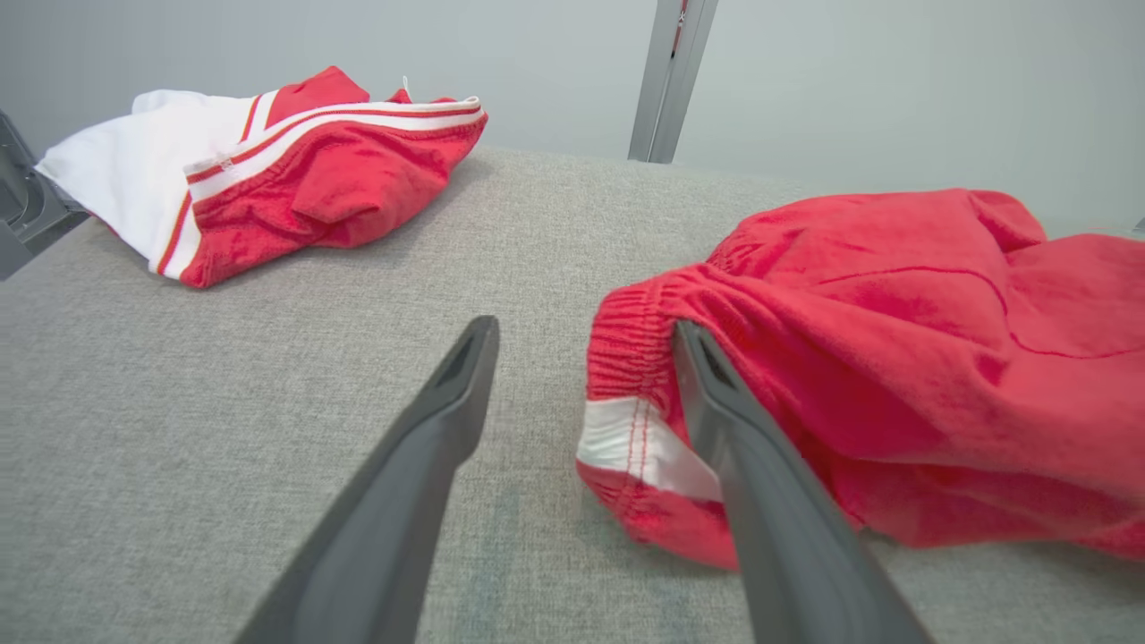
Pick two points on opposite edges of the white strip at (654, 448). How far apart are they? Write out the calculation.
Physical size ≈ 1.7 cm
Opposite edges: (644, 481), (663, 421)
Size in the image = sqrt((663 - 644)^2 + (481 - 421)^2) = 63 px
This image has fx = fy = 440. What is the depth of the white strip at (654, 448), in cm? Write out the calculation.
Depth = focal length * physical size / size in the image = 440 * 1.7 / 63 = 11.9 cm
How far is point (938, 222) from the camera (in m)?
0.14
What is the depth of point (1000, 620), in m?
0.14
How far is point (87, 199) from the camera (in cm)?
20.2
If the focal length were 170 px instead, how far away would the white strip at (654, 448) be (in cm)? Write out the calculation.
Depth = focal length * physical size / size in the image = 170 * 1.7 / 63 = 4.6 cm
